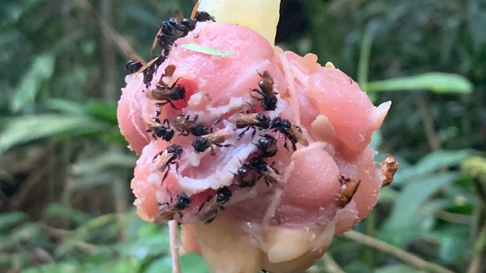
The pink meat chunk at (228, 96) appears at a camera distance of 151mm.
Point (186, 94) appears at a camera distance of 152mm.
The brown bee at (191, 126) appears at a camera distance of 148mm.
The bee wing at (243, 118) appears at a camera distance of 146mm.
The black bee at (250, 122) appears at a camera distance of 145mm.
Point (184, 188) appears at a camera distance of 147mm.
